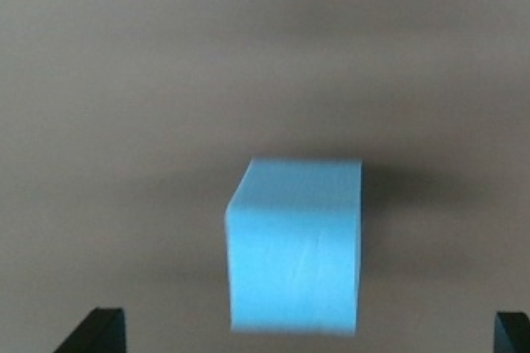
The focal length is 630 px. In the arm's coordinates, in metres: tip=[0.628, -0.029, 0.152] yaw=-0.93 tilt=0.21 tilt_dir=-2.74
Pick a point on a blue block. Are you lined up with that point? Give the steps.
Blue block: at (293, 210)
Going straight down, the gripper lands at: (346, 115)
Gap right in the picture ≈ -0.019 m
Gap up in the picture ≈ -0.015 m
Picture right, in the arm's axes = (cos(yaw), sin(yaw)) = (cos(-0.93), sin(-0.93)) = (0.598, -0.802)
Picture up, in the arm's axes = (-sin(yaw), cos(yaw)) = (0.802, 0.598)
Move = gap right × picture right + gap up × picture up = -0.019 × (0.598, -0.802) + (-0.015) × (0.802, 0.598) = (-0.023, 0.006) m
Goal = tip + move = (0.628, -0.029) + (-0.023, 0.006) = (0.605, -0.023) m
Length of the move = √((-0.023)² + 0.006²) = 0.024 m
Lined up (within 0.02 m)? 0.024 ≥ 0.02, so no
